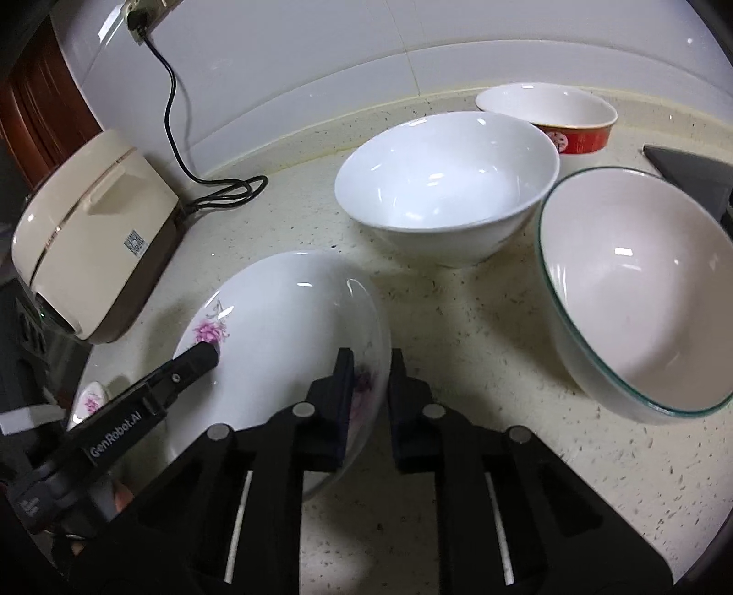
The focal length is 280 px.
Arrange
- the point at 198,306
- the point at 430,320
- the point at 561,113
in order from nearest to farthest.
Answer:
the point at 430,320
the point at 561,113
the point at 198,306

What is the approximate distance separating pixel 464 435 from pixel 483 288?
0.086m

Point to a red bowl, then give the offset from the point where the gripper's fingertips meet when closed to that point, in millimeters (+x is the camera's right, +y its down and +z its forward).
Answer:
[550, 115], offset (148, -180, 35)

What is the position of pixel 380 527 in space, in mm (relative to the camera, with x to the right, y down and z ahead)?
(4, 98, 83)

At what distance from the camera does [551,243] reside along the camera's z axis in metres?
0.087

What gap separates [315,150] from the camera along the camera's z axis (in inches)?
12.20

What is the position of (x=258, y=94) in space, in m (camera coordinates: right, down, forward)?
(-0.136, -0.235, 0.262)

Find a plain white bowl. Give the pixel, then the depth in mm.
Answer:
[449,183], 162 mm

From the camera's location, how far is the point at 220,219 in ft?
1.048

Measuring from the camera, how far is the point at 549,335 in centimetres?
10.6

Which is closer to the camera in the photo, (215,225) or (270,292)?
(270,292)

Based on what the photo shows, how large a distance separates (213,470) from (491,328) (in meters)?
0.121

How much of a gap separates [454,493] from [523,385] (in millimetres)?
69

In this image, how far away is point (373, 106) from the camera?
264 mm

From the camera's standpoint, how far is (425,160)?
0.159m

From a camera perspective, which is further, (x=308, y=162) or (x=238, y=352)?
(x=308, y=162)

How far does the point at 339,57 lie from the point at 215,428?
1.058ft

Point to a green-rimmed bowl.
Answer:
(632, 293)

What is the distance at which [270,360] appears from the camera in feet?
0.494

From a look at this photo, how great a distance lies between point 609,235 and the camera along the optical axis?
0.320 ft
